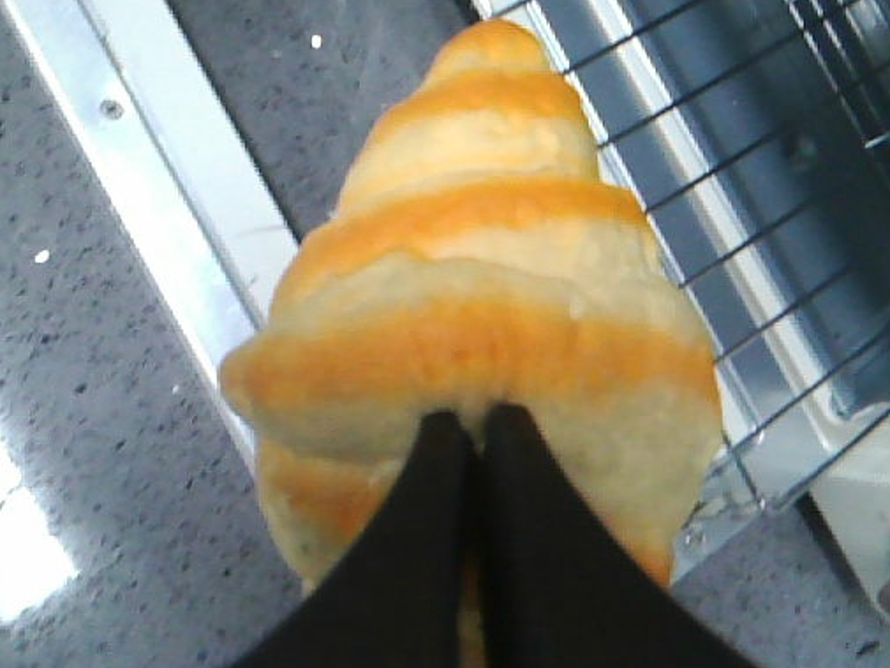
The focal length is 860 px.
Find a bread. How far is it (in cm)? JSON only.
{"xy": [480, 281], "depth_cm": 11.3}
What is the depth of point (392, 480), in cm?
11.5
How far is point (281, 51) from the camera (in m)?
0.30
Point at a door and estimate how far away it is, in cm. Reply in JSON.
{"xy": [110, 101], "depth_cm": 24.2}
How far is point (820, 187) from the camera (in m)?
0.33
